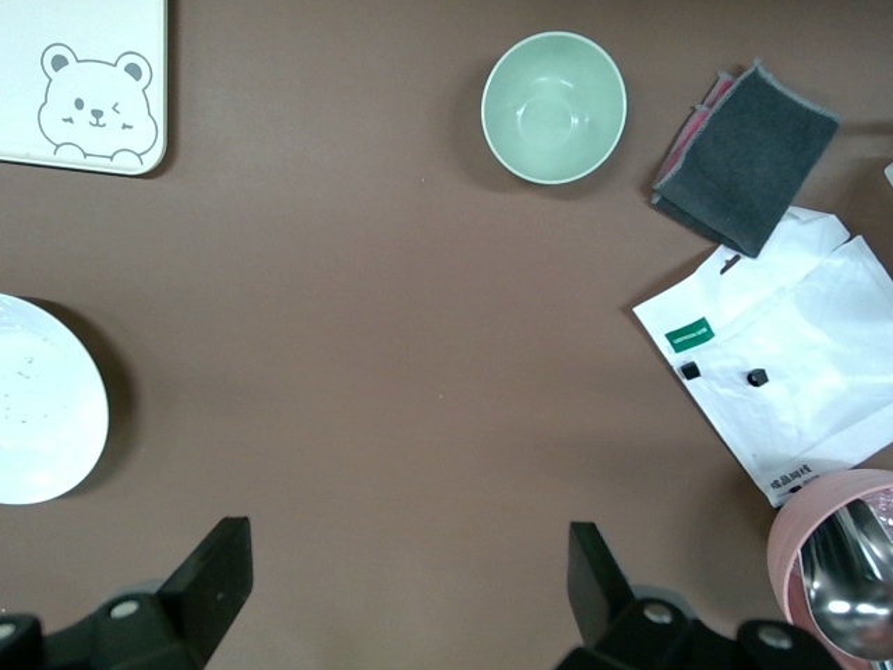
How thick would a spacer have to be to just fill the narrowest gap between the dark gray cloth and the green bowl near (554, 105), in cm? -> 5.6 cm
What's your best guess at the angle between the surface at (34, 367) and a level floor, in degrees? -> 1°
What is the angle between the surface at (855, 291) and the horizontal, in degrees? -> 1°
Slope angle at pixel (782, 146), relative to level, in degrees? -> 5°
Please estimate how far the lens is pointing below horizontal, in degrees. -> 79°
